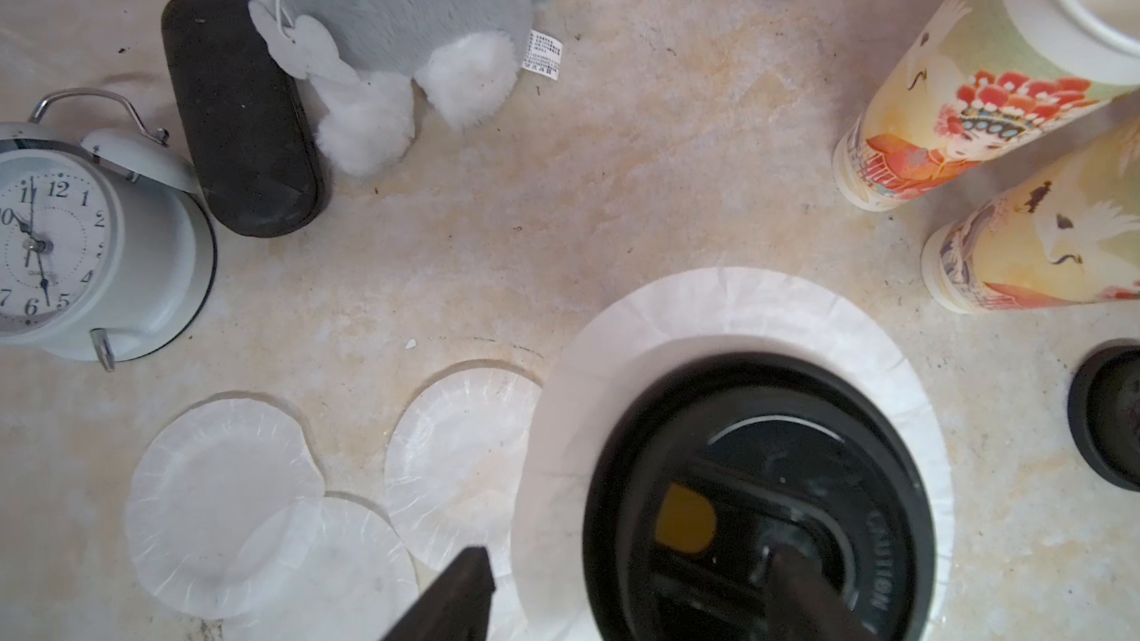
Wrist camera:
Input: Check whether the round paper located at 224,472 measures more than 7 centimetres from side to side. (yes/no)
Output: Yes
